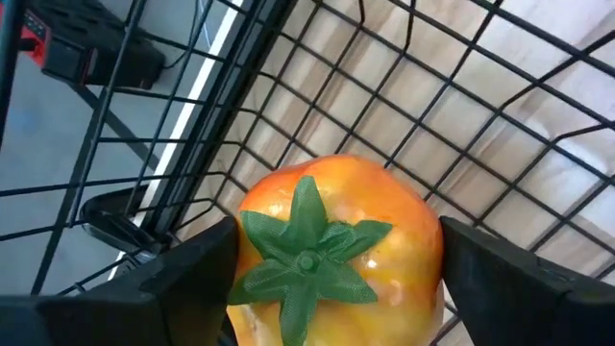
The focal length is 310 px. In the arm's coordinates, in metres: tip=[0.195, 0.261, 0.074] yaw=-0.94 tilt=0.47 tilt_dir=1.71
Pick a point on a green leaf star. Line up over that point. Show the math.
Green leaf star: at (337, 240)
Where the gripper would land: (338, 230)
Offset right in the picture ≈ 0.007 m
Offset up in the picture ≈ 0.004 m
Picture right, in the arm's axes = (cos(yaw), sin(yaw)) = (cos(-0.94), sin(-0.94)) = (0.590, -0.808)
Picture up, in the arm's axes = (-sin(yaw), cos(yaw)) = (0.808, 0.590)
Move = offset right * picture right + offset up * picture up = 0.007 * (0.590, -0.808) + 0.004 * (0.808, 0.590) = (0.007, -0.003) m
New position = tip + move = (0.195, 0.261) + (0.007, -0.003) = (0.202, 0.258) m
Distance to move = sqrt(0.007^2 + (-0.003)^2) = 0.008 m
Lined up before the move (within 0.02 m)? 0.008 < 0.02, so yes
